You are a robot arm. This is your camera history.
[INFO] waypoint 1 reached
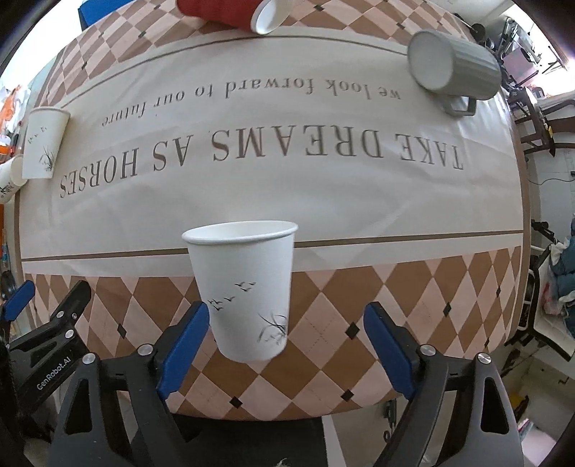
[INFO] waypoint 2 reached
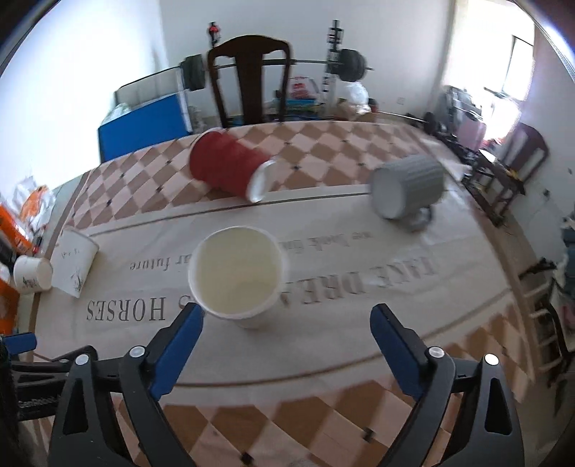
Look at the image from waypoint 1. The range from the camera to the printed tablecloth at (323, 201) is 179 millimeters.
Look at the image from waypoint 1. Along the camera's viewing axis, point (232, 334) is 127 millimeters out.
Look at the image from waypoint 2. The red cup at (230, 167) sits 269 millimeters from the camera.
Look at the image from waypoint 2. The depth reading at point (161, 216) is 295 millimeters.
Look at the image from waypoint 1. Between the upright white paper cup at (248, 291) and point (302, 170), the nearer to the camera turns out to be the upright white paper cup at (248, 291).
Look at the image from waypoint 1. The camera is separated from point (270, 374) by 190 millimeters.
